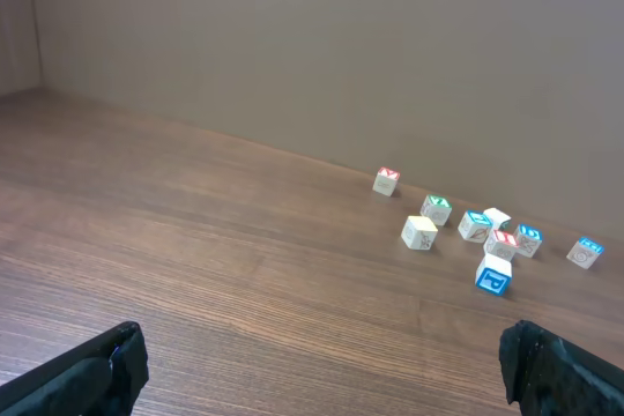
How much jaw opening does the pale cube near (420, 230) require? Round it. 4 cm
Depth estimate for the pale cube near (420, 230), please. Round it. 45 cm
